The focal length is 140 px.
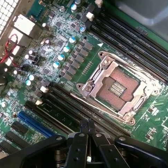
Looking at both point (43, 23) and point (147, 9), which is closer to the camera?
point (147, 9)

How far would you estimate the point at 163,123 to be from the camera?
203 millimetres

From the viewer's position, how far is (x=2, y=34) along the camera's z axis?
164 mm

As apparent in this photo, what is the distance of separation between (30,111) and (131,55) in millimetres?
171

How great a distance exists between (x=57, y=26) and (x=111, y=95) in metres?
0.127

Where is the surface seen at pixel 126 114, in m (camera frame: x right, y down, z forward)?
(0.061, 0.043, 0.197)

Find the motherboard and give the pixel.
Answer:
(70, 45)

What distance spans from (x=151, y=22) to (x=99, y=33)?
6.7 centimetres

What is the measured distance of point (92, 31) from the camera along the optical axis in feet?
0.622

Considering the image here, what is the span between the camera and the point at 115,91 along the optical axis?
0.201m

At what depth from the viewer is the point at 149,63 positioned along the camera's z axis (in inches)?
7.71

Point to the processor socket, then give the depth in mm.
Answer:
[119, 87], 200 mm

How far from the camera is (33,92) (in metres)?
0.208

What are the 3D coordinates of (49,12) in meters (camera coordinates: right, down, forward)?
(-0.049, -0.103, 0.194)

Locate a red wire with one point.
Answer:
(7, 56)

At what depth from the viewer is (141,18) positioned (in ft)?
0.610

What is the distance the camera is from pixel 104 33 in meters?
0.194

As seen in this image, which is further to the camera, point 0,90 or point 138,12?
point 0,90

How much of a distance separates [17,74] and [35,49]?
0.047 m
